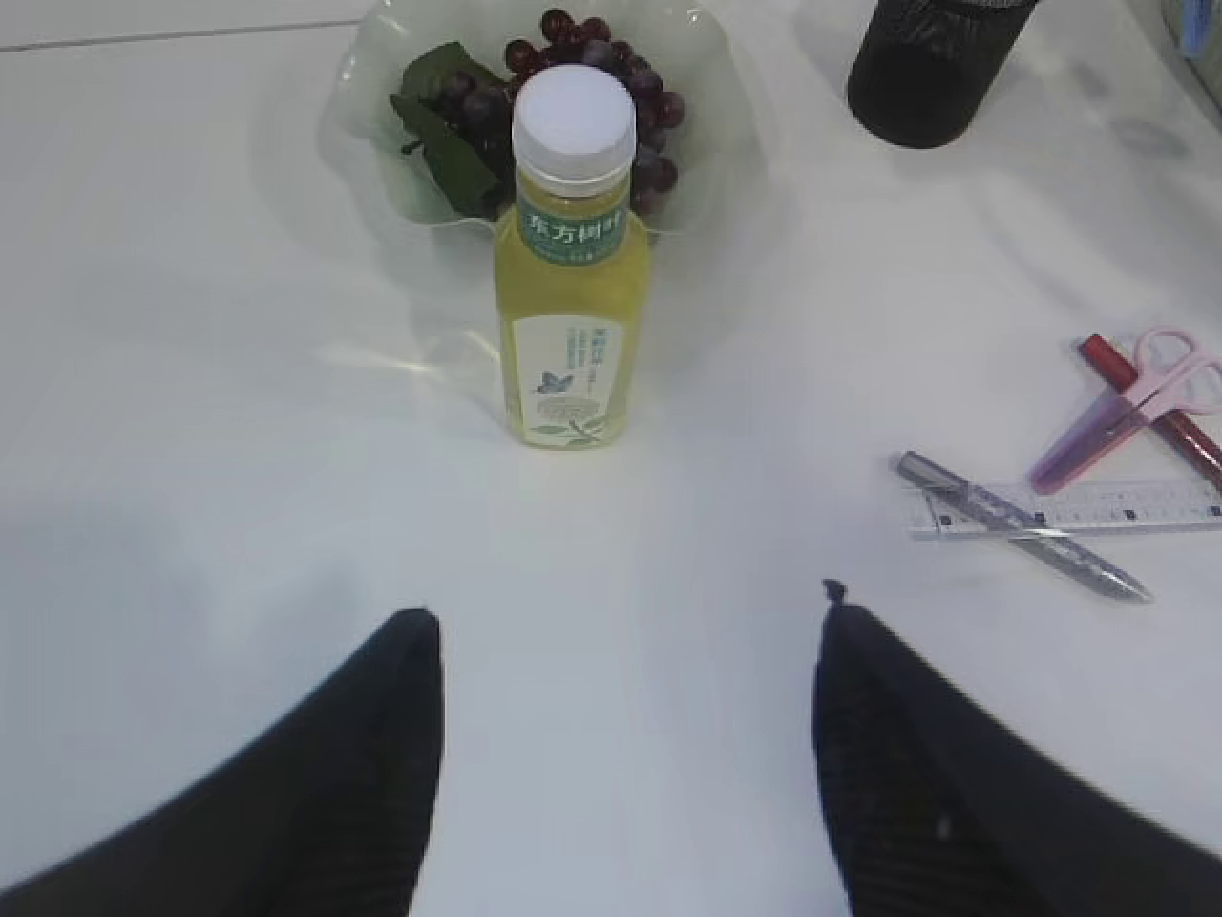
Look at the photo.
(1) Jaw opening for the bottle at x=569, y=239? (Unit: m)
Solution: 0.059 m
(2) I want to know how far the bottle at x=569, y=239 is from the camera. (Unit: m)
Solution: 0.330 m
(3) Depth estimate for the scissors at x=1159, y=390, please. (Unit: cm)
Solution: 48.9 cm
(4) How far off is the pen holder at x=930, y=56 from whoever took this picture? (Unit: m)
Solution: 0.518 m
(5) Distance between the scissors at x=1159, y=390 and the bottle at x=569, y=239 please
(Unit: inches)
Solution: 13.4 in
